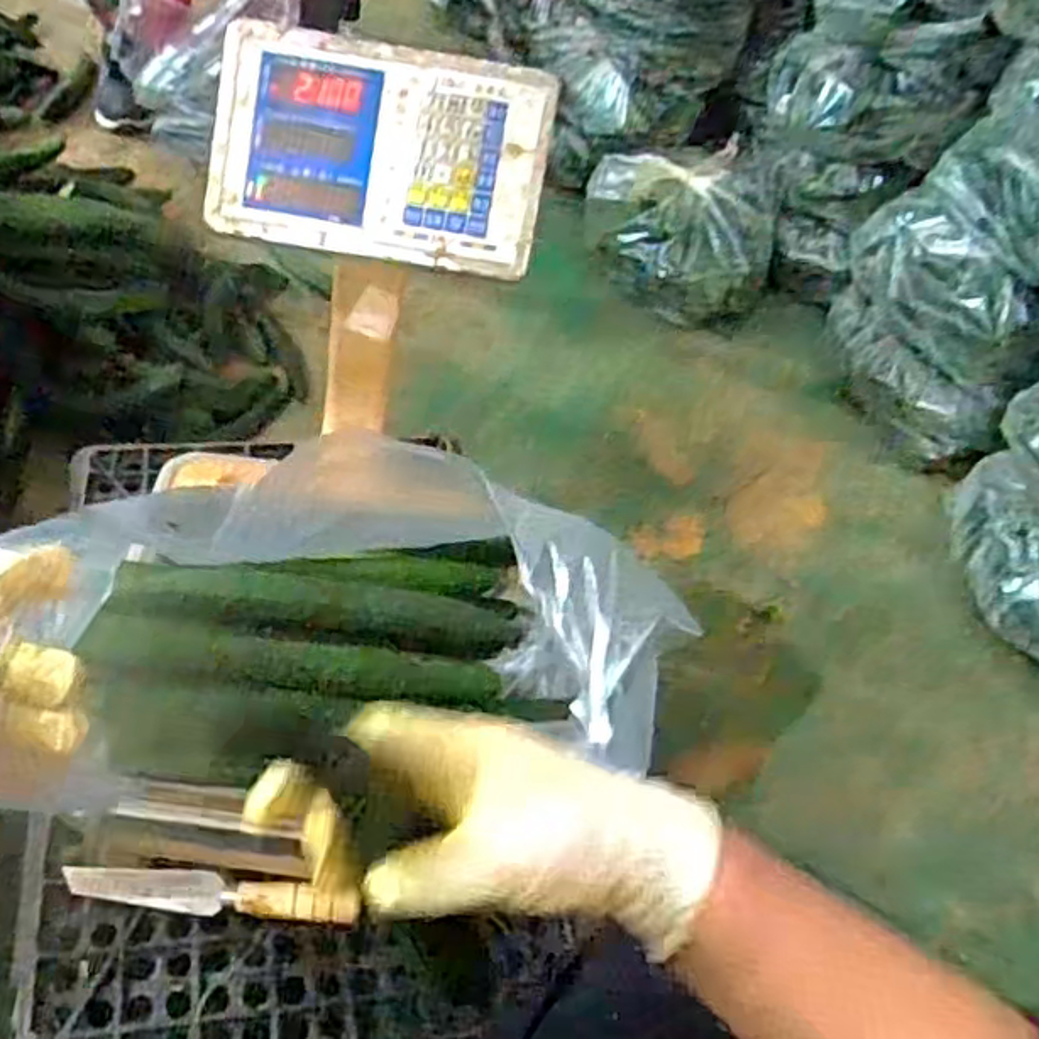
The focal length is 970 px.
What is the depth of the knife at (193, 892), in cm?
67.3
